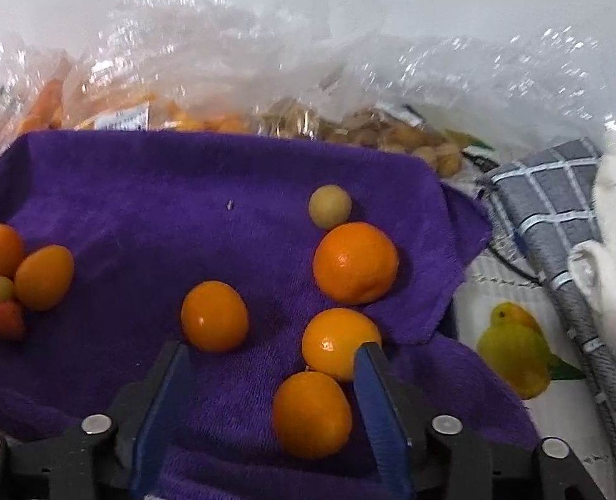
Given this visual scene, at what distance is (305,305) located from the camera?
200mm

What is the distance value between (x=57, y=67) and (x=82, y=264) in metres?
0.230

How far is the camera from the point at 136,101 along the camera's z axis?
11.00 inches

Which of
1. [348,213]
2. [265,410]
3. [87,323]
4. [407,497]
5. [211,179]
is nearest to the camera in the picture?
[407,497]

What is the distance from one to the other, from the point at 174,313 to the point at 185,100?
180 mm

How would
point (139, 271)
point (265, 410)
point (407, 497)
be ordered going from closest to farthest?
point (407, 497) → point (265, 410) → point (139, 271)

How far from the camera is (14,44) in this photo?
0.868 ft

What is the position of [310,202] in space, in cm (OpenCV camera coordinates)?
(0.2, -2.9, 23.5)

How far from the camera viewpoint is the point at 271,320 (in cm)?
19.2

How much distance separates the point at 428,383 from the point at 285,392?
0.061m

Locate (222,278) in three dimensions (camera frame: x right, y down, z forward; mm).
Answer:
(-47, 16, 209)

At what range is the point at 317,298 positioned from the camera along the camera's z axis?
204 millimetres

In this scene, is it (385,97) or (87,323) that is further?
(385,97)

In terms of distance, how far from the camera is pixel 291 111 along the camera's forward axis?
272mm

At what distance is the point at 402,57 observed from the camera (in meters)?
0.221

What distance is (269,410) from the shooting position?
0.522ft

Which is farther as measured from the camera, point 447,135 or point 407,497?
point 447,135

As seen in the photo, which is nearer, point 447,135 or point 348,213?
point 348,213

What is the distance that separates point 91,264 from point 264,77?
0.181m

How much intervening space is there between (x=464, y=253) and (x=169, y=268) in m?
0.183

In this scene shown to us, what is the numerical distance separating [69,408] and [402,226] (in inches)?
8.37

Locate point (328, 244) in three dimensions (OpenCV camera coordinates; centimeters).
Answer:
(1.0, -0.2, 18.9)

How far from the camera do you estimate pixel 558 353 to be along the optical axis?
19.0 cm
